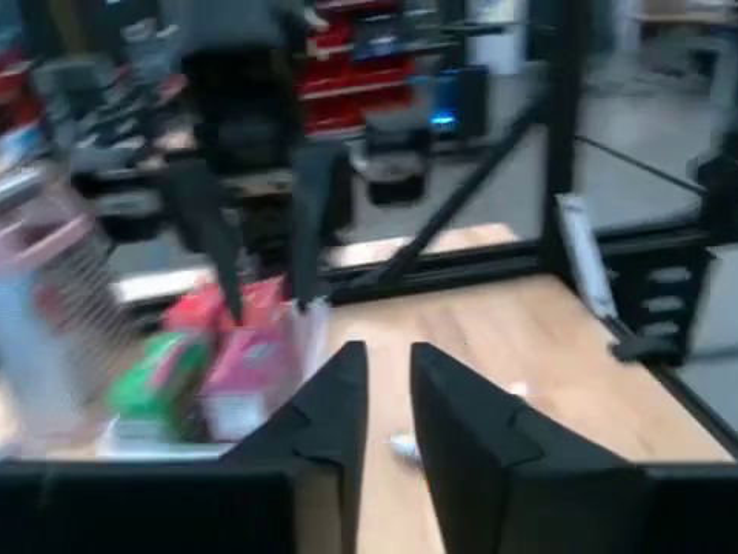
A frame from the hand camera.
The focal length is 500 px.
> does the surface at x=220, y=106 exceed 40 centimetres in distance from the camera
No.
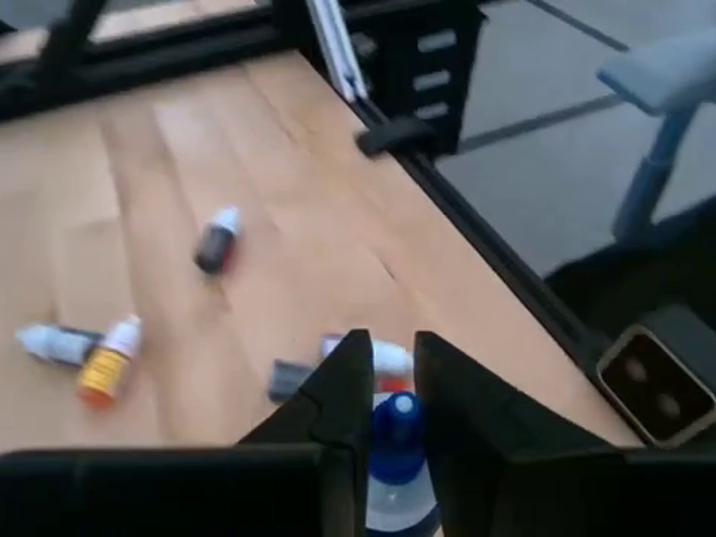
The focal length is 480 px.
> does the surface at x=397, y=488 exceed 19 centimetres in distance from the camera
No.
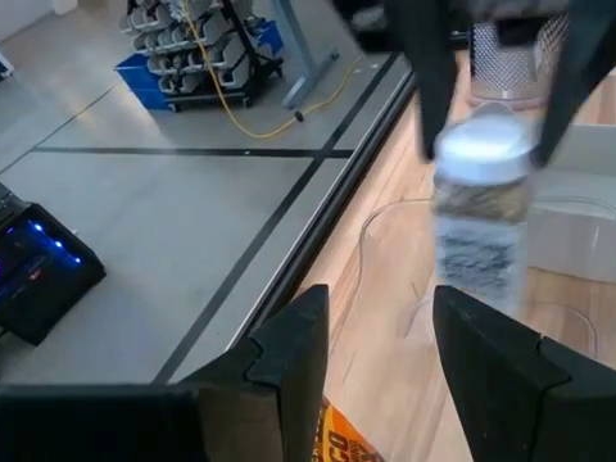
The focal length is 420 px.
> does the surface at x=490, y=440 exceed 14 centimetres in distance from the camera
No.
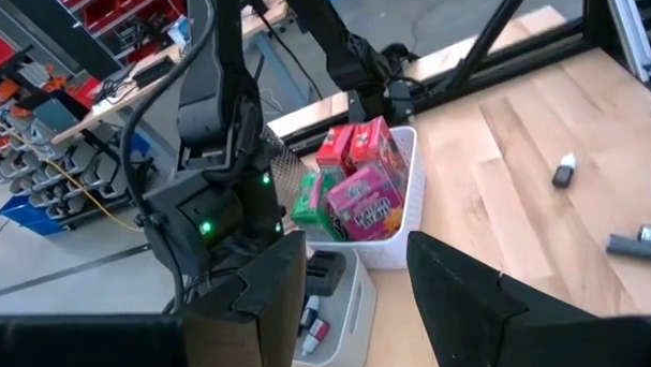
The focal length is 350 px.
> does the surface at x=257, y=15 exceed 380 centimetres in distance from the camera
No.
